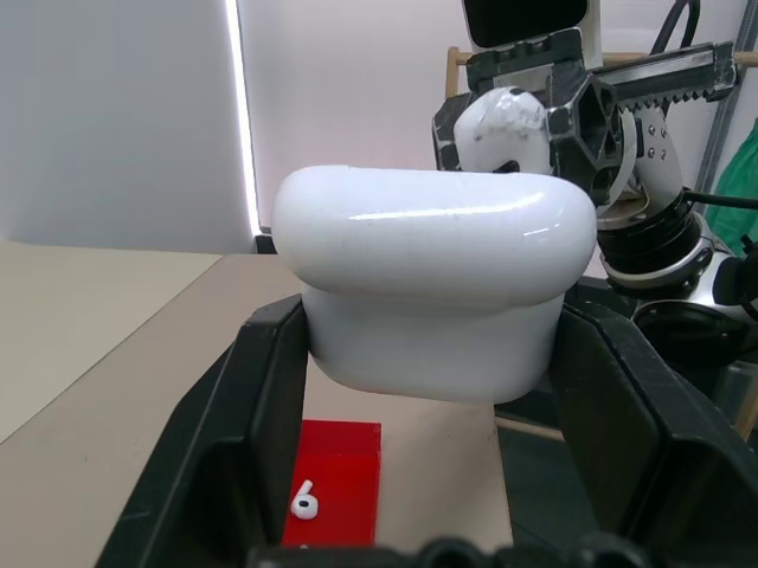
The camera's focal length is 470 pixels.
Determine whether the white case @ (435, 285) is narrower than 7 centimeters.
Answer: Yes
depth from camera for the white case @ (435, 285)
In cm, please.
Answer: About 7.5 centimeters
